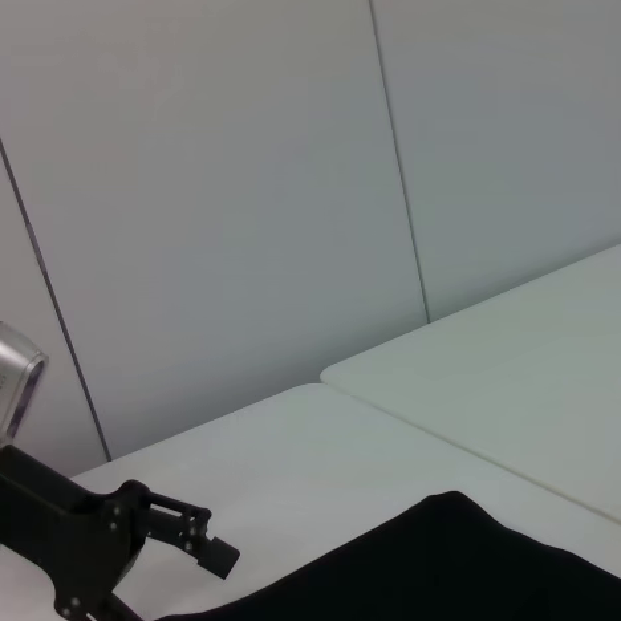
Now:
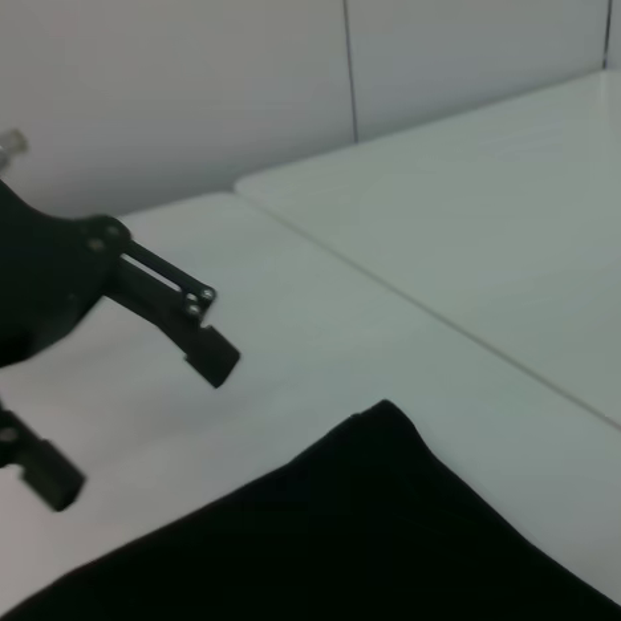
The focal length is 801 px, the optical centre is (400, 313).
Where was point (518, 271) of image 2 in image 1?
[605, 427]
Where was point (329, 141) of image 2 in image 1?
[403, 322]
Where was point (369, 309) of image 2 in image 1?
[462, 480]
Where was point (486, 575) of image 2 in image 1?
out of view
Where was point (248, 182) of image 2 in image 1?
[332, 369]
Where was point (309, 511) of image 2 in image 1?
out of view
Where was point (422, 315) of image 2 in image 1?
[516, 480]
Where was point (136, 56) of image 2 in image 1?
[224, 269]
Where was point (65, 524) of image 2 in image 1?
out of view
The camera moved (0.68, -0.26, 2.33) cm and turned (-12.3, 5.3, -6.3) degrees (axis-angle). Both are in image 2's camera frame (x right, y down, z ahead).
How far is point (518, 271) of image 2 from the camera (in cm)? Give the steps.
Match in image 1: (605, 427)
Lens distortion: small
Without the rotation = (605, 427) rotated by (12.3, -5.3, 6.3) degrees = (522, 271)
Disparity in x = 522 - 518 = 4 px, too small to triangulate
Depth ≈ 64.4 cm
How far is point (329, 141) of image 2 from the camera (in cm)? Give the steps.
Match in image 1: (403, 322)
Lens distortion: small
Without the rotation = (403, 322) rotated by (12.3, -5.3, 6.3) degrees = (336, 144)
Disparity in x = 336 - 329 = 7 px, too small to triangulate
Depth ≈ 94.7 cm
